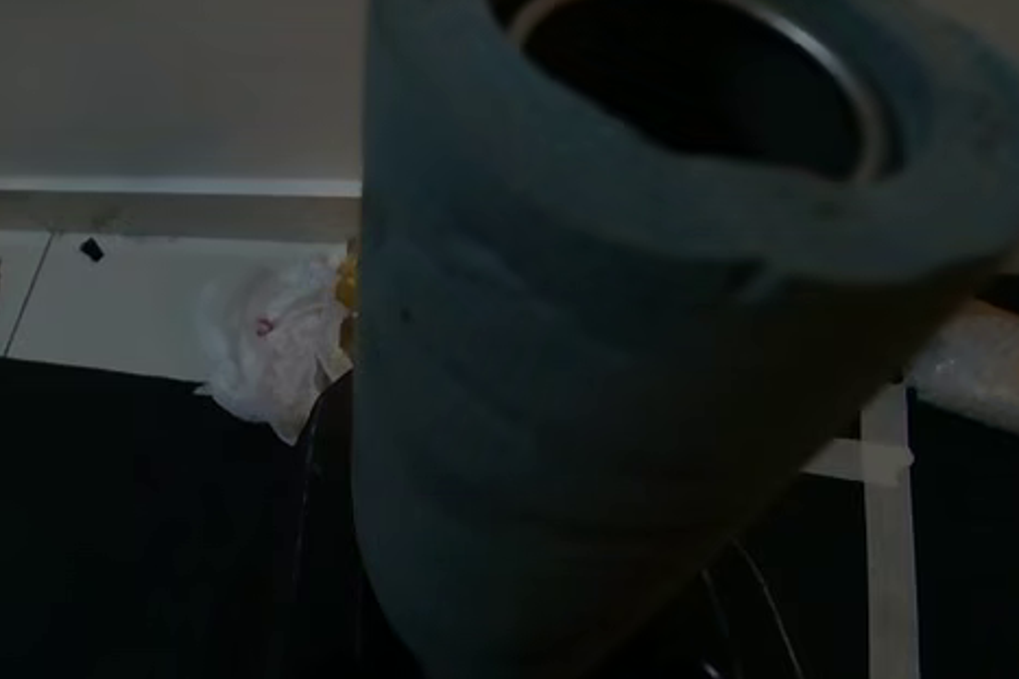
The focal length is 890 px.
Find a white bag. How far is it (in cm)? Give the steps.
Location: (271, 330)
Edges: (273, 271), (273, 429)
Apparent span = 429 - 271 = 158 px
Real span ≈ 12.4 cm
Distance = focal length * real span / apparent span = 890 * 12.4 / 158 = 69.8 cm
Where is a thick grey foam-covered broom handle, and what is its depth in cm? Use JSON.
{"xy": [620, 330], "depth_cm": 4.8}
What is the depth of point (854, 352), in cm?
4.9
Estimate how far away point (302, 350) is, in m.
0.67
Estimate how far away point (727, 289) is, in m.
0.04
